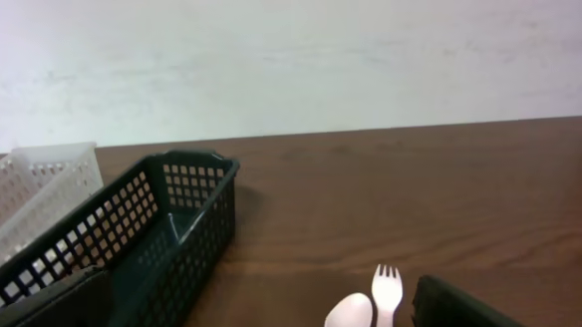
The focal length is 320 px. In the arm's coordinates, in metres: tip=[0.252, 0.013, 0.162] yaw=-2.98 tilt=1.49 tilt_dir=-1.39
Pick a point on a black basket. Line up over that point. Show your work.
Black basket: at (134, 248)
Where the gripper would land: below the picture
Offset right in the picture ≈ -0.172 m
Offset up in the picture ≈ 0.218 m
Picture right, in the arm's axes = (cos(yaw), sin(yaw)) = (cos(-2.98), sin(-2.98)) = (-0.987, -0.161)
Picture up, in the arm's axes = (-sin(yaw), cos(yaw)) = (0.161, -0.987)
Move = offset right · picture right + offset up · picture up = -0.172 · (-0.987, -0.161) + 0.218 · (0.161, -0.987) = (0.205, -0.187) m
New position = tip + move = (0.252, 0.013) + (0.205, -0.187) = (0.457, -0.174) m
Distance to move = √(0.205² + (-0.187)²) = 0.277 m
Already lined up (within 0.02 m)? 0.277 ≥ 0.02, so no
